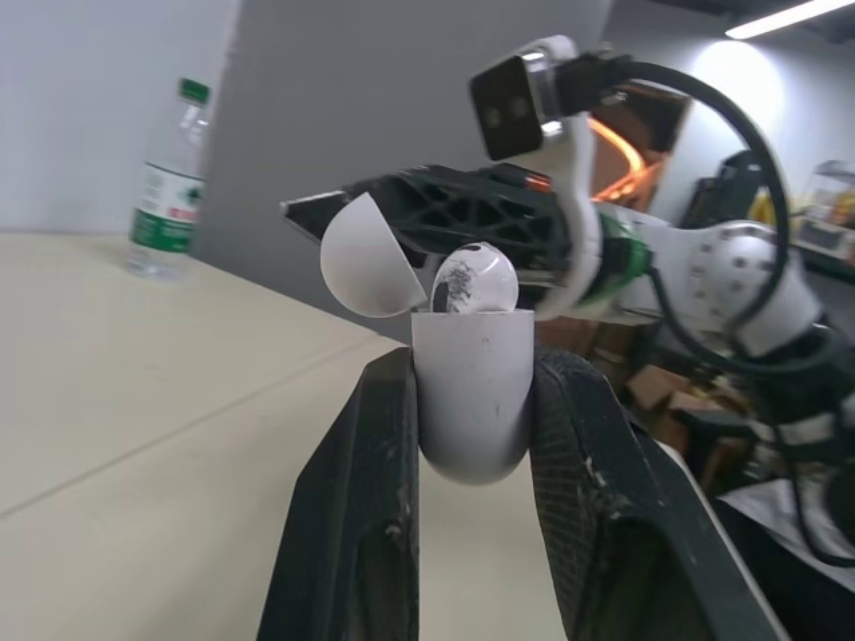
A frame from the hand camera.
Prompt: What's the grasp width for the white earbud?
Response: Looks like 1.4cm.

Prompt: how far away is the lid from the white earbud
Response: Approximately 2.8cm.

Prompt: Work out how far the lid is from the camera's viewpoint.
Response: Around 10.4cm.

